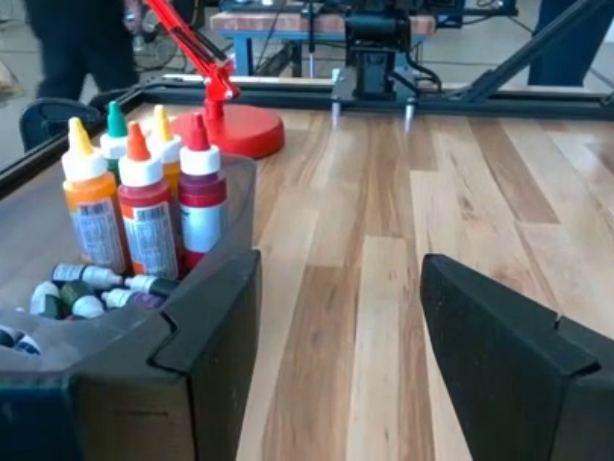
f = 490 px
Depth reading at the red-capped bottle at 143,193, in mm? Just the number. 336
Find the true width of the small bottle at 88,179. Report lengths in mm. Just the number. 33
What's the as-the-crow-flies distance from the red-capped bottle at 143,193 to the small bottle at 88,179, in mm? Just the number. 41
